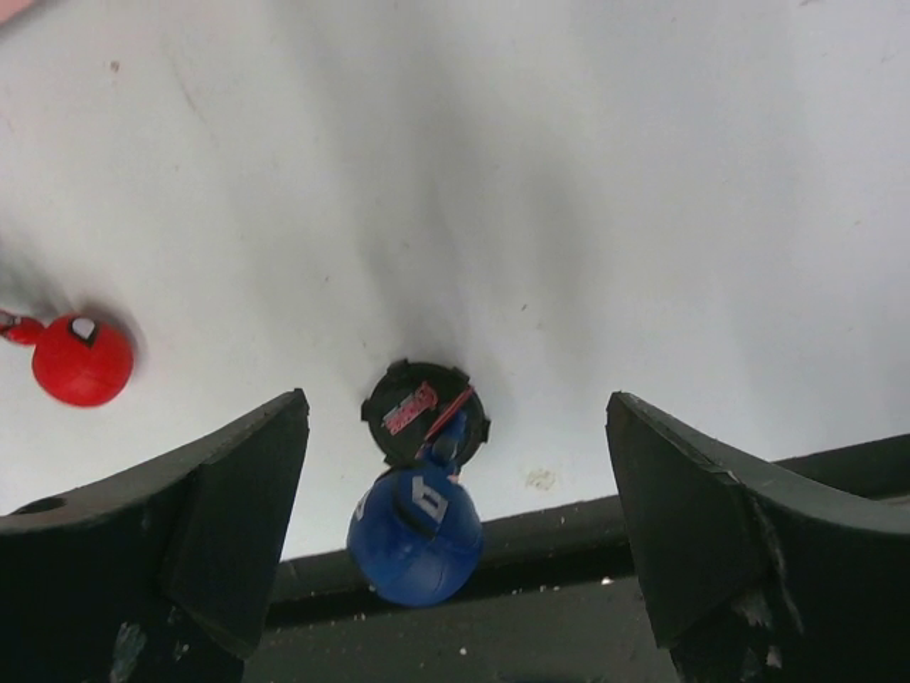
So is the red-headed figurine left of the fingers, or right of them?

left

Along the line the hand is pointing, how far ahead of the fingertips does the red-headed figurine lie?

7.1 centimeters

